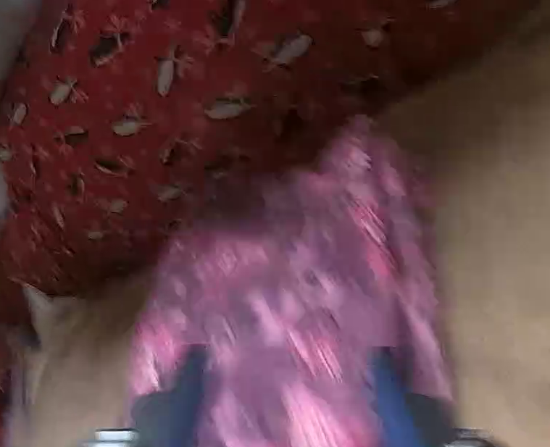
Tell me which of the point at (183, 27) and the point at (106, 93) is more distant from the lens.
point at (106, 93)
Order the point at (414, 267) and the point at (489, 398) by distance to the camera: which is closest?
point at (489, 398)
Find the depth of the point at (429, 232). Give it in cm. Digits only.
21.8
